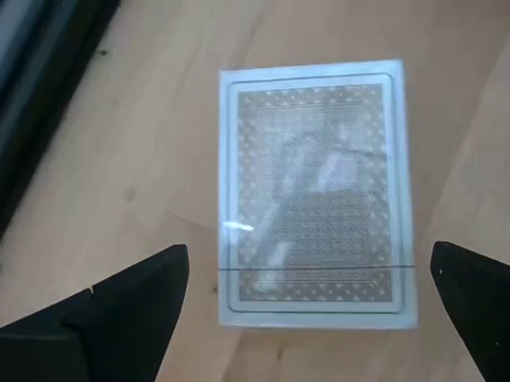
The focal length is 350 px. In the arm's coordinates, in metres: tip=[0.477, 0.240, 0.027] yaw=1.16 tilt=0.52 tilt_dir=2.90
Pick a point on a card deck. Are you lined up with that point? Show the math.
Card deck: at (312, 191)
Going straight down, the gripper lands at: (307, 254)
Gap right in the picture ≈ 0.002 m
Gap up in the picture ≈ 0.021 m
Picture right, in the arm's axes = (cos(yaw), sin(yaw)) = (cos(1.16), sin(1.16)) = (0.399, 0.917)
Picture up, in the arm's axes = (-sin(yaw), cos(yaw)) = (-0.917, 0.399)
Move = gap right × picture right + gap up × picture up = 0.002 × (0.399, 0.917) + 0.021 × (-0.917, 0.399) = (-0.018, 0.010) m
Target = tip + move = (0.477, 0.240) + (-0.018, 0.010) = (0.459, 0.250) m
Distance to move = √((-0.018)² + 0.010²) = 0.021 m
Lined up (within 0.02 m)? 0.021 ≥ 0.02, so no
